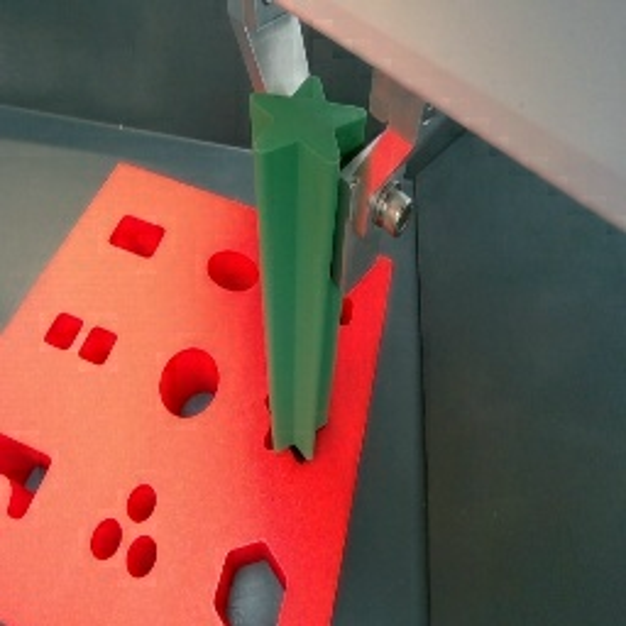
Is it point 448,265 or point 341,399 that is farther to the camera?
point 448,265

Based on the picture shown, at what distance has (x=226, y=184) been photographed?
1.242 feet

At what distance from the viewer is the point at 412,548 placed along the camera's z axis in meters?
0.248

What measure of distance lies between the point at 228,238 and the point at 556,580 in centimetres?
25.0

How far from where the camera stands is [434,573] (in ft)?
0.770

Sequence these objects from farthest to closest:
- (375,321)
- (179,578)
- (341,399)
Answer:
(375,321) > (341,399) > (179,578)

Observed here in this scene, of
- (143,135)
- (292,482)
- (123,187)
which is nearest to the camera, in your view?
(292,482)

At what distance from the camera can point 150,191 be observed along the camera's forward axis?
0.976 feet

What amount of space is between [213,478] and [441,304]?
8.00 inches

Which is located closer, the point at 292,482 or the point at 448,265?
the point at 292,482

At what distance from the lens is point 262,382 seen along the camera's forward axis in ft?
0.778

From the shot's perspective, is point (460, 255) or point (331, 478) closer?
point (331, 478)

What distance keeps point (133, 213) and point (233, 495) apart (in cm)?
17.8

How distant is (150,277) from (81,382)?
0.067 meters

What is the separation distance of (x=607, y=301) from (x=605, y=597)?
119mm

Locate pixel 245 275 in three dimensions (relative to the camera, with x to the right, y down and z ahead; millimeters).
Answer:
(-45, -21, 287)

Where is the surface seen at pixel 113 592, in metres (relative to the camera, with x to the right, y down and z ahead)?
(-0.094, 0.103, 0.185)

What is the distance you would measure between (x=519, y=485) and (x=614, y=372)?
0.224 ft

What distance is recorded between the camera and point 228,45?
1.153 ft

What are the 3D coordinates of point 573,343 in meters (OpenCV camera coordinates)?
(0.160, 0.014, 0.225)

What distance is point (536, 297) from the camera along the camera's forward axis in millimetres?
252

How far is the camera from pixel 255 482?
0.693ft

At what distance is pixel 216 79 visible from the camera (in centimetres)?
36.9
